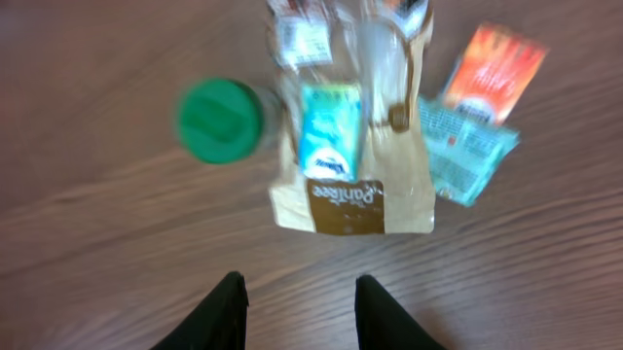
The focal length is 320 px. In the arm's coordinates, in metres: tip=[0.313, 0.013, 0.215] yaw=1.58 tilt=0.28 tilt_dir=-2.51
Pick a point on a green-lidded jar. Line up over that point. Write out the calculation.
Green-lidded jar: pixel (230, 111)
Where the gripper would land: (344, 177)
Error right in the image ≈ -0.086 m
Error up in the image ≈ 0.052 m
Image right, in the arm's axes = (cos(yaw), sin(yaw)) = (cos(1.58), sin(1.58)) = (-0.009, 1.000)
Image up, in the arm's axes = (-sin(yaw), cos(yaw)) = (-1.000, -0.009)
Move = error right × image right + error up × image up = -0.086 × (-0.009, 1.000) + 0.052 × (-1.000, -0.009) = (-0.051, -0.086) m
Goal = tip + move = (0.313, 0.013) + (-0.051, -0.086) = (0.262, -0.073) m
Distance to move = √((-0.051)² + (-0.086)²) = 0.100 m
Lined up before the move (within 0.02 m)? 0.100 ≥ 0.02, so no
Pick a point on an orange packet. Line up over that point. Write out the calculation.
Orange packet: pixel (496, 68)
Where the gripper would land: (344, 177)
Error right in the image ≈ 0.112 m
Error up in the image ≈ 0.085 m
Image right, in the arm's axes = (cos(yaw), sin(yaw)) = (cos(1.58), sin(1.58)) = (-0.009, 1.000)
Image up, in the arm's axes = (-sin(yaw), cos(yaw)) = (-1.000, -0.009)
Move = error right × image right + error up × image up = 0.112 × (-0.009, 1.000) + 0.085 × (-1.000, -0.009) = (-0.086, 0.111) m
Goal = tip + move = (0.313, 0.013) + (-0.086, 0.111) = (0.227, 0.124) m
Distance to move = √((-0.086)² + 0.111²) = 0.140 m
Lined up before the move (within 0.02 m)? 0.140 ≥ 0.02, so no
